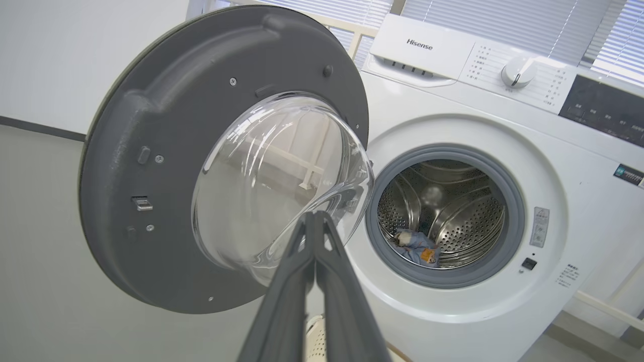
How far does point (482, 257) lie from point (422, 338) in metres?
0.23

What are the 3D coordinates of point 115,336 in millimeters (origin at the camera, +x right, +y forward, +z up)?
(-453, 517, -355)

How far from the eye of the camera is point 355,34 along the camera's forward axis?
118.2cm

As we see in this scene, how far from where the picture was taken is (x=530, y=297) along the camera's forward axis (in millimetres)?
467

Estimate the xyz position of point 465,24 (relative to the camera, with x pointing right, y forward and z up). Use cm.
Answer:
(64.1, 105.5, 66.8)

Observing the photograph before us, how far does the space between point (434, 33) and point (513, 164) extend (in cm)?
29.5

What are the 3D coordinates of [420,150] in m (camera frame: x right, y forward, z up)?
(0.215, 0.530, 0.055)

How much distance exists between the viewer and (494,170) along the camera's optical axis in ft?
1.52

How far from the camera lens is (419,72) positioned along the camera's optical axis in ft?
1.62

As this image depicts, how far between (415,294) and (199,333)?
20.68 inches

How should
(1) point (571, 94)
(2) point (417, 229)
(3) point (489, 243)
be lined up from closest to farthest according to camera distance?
(1) point (571, 94) → (3) point (489, 243) → (2) point (417, 229)

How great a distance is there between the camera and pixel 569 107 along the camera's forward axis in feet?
1.35

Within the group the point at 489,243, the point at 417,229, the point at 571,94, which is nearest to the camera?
the point at 571,94

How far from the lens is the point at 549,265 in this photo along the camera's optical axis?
0.46m

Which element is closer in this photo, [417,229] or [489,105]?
[489,105]

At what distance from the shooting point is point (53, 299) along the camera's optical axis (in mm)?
532

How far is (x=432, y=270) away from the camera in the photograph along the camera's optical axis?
58.1cm

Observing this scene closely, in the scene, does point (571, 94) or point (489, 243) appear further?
point (489, 243)

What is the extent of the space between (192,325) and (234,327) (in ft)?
0.33

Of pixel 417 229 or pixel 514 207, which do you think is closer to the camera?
pixel 514 207

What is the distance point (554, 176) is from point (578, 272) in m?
0.19

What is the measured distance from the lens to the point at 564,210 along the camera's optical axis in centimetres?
42.9

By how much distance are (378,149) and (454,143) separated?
155 mm
